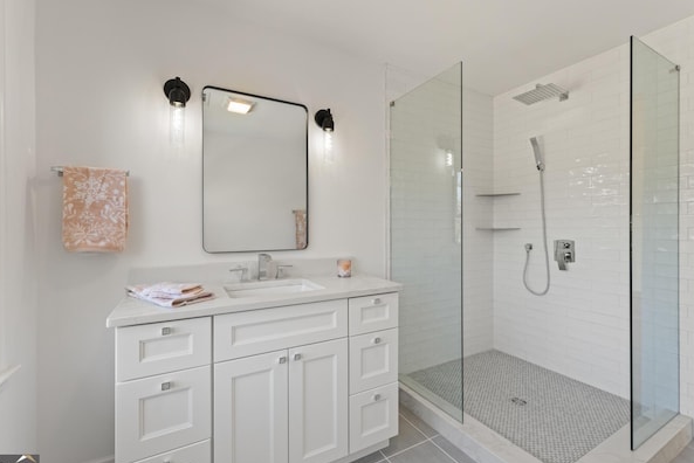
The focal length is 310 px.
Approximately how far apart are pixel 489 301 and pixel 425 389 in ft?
4.29

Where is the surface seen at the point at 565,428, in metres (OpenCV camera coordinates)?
(1.30, 1.17, 1.88)

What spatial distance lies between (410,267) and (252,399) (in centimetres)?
143

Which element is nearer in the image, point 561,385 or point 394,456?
point 394,456

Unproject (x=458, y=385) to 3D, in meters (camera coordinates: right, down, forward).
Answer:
(0.70, 0.98, 1.98)

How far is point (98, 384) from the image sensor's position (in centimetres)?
150

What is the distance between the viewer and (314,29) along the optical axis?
1.98 metres

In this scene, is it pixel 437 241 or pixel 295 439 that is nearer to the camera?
pixel 295 439

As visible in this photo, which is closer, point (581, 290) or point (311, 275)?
point (311, 275)

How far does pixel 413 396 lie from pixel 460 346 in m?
0.51

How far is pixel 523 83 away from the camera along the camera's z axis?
2.81m

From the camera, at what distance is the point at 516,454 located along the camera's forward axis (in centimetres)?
158

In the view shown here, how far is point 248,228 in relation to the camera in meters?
1.89

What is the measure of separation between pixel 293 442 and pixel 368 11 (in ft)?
7.71

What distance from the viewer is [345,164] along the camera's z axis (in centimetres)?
223

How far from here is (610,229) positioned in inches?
91.0

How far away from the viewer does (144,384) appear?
114 centimetres

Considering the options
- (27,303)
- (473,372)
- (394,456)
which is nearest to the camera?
(27,303)

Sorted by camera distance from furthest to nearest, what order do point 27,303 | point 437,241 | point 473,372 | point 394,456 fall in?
point 473,372, point 437,241, point 394,456, point 27,303

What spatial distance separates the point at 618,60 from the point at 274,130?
2.50 meters

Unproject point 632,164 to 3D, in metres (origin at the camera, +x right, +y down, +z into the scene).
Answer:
(1.39, -0.33, 1.54)

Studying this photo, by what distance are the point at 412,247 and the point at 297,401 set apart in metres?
1.35

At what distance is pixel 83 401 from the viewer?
1.47 m
